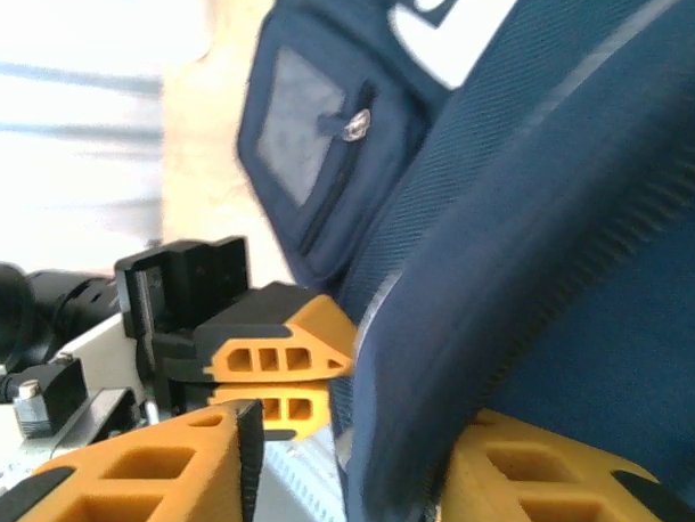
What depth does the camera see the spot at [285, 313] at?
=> 18.4 cm
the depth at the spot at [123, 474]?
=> 6.6 cm
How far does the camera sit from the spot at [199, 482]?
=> 6.1 cm
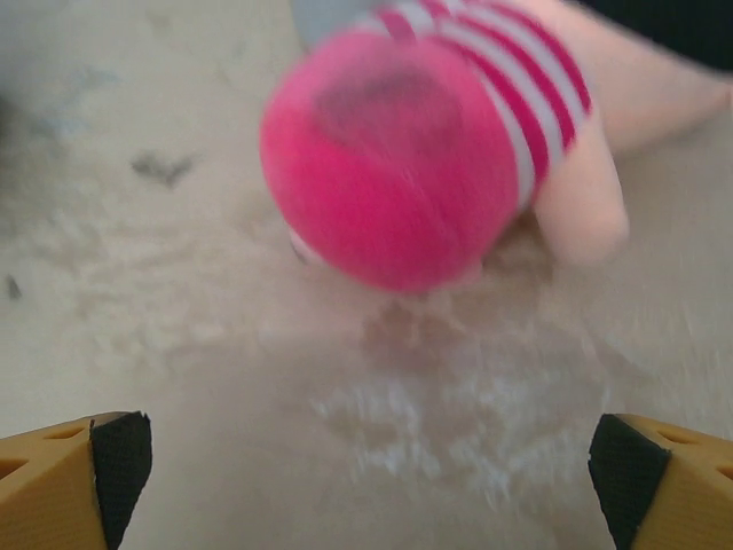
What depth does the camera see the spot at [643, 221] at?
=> 16.2 cm
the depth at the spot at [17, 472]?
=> 6.9 cm
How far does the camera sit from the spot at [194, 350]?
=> 15.0 cm
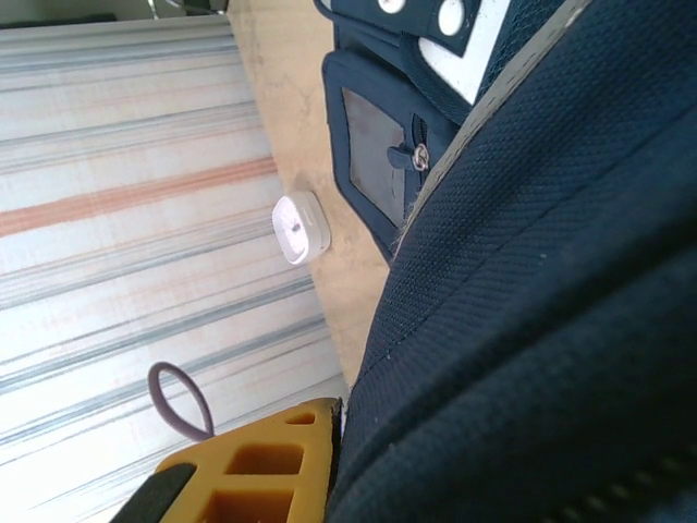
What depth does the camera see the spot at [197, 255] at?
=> 71.3 cm
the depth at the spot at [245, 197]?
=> 75.1 cm
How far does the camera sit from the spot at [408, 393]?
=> 6.4 cm
